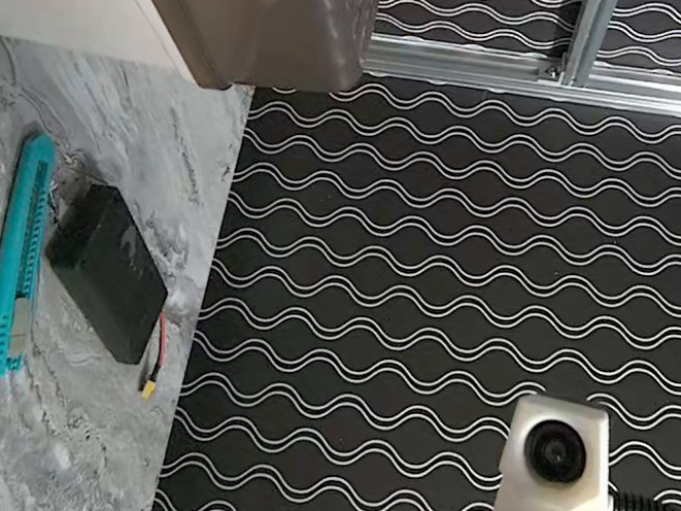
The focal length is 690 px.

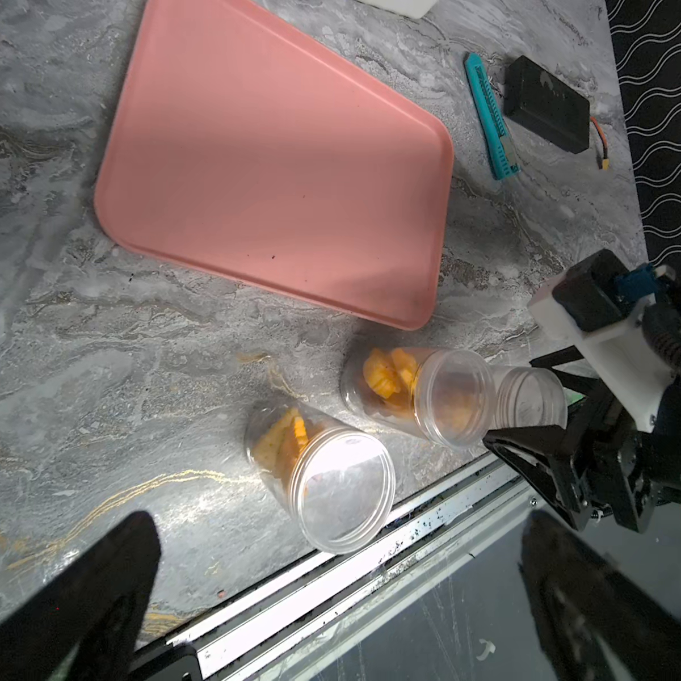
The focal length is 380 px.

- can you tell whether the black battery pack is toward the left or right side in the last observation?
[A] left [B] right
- B
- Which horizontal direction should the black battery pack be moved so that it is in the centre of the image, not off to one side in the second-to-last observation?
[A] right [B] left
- A
